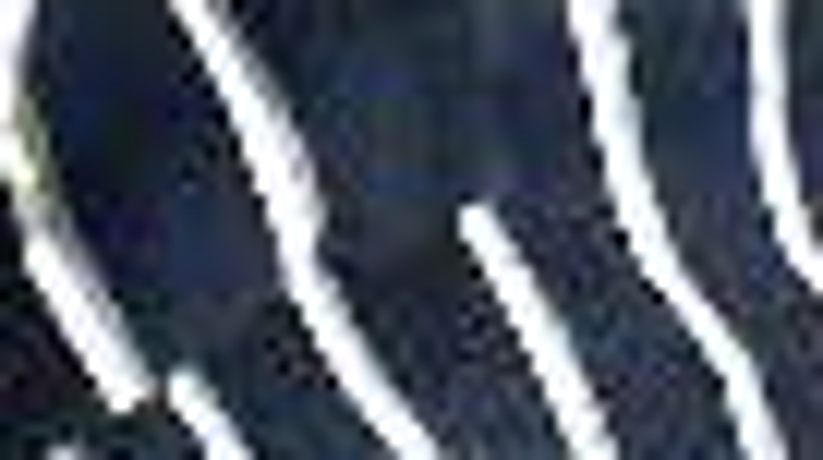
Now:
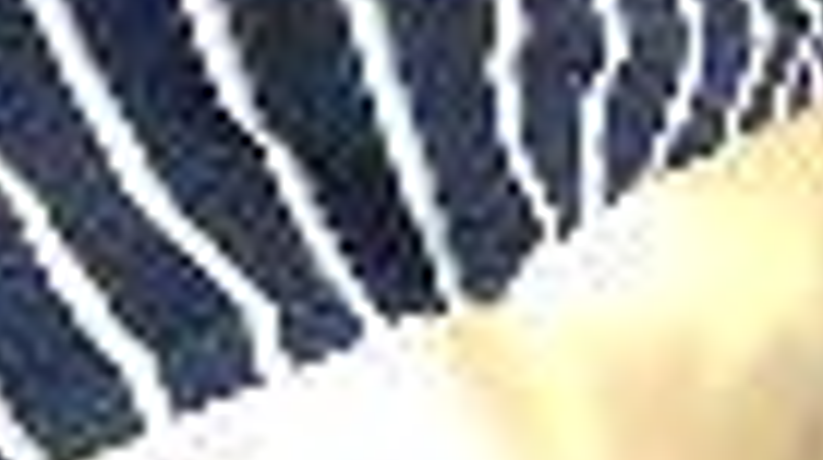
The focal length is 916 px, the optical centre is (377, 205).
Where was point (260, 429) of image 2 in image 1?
out of view
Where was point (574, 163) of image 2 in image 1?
out of view
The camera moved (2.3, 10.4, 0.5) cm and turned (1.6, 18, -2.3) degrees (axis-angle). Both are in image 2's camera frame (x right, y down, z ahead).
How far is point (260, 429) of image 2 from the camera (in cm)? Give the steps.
In image 1: out of view, so can't triangulate
Depth by eye ≈ 22.1 cm
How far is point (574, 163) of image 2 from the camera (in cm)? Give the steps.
In image 1: out of view, so can't triangulate
Depth by eye ≈ 20.9 cm
